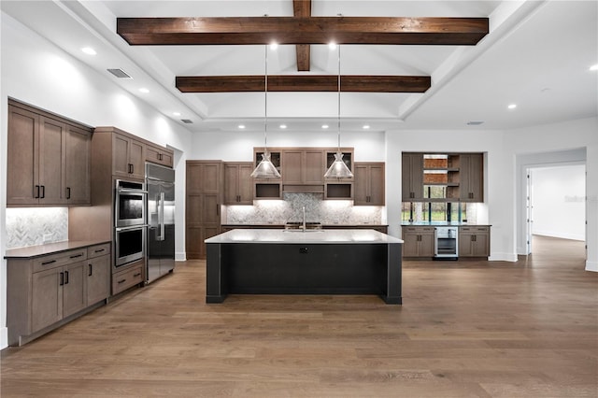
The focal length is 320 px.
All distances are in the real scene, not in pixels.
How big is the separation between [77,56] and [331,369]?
14.4ft

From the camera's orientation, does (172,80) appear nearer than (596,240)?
Yes

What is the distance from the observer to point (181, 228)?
289 inches

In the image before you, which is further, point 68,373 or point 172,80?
point 172,80

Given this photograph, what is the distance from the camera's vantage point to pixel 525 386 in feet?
7.72

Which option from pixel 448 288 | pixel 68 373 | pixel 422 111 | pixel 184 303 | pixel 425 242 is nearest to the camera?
pixel 68 373

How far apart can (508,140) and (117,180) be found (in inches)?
314

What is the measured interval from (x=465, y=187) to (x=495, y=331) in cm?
514

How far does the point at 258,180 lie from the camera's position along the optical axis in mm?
7453

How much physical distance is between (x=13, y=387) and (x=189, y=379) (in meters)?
1.24

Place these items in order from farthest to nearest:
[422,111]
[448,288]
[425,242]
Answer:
[425,242] > [422,111] > [448,288]

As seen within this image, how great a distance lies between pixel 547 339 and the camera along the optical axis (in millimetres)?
3139

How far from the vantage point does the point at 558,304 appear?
4.23 m

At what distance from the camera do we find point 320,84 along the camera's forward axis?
568 cm

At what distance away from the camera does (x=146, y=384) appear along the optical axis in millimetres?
2369

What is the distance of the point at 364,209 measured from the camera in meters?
7.84

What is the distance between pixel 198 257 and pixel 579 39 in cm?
720

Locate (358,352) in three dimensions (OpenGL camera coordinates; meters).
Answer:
(0.52, -1.35, -2.85)

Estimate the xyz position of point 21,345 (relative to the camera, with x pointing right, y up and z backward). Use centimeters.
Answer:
(-255, -135, -298)

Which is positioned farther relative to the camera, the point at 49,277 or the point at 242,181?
the point at 242,181

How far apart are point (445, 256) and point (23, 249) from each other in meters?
7.43

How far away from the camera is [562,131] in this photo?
679 cm

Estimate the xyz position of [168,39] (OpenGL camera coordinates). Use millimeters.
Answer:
(-1479, 1808, -3674)
